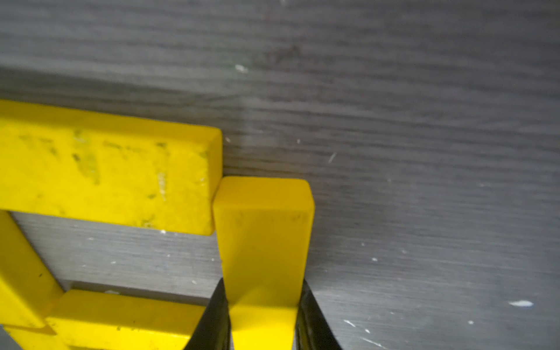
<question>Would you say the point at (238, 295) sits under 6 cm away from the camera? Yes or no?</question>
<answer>no</answer>
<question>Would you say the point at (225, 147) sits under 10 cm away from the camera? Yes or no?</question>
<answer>yes</answer>
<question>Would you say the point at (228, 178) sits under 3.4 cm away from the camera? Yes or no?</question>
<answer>no</answer>
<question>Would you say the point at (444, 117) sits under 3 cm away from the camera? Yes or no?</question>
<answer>no</answer>
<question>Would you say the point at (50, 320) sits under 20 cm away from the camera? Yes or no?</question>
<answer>yes</answer>
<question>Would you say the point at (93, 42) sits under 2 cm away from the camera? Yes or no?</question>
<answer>no</answer>
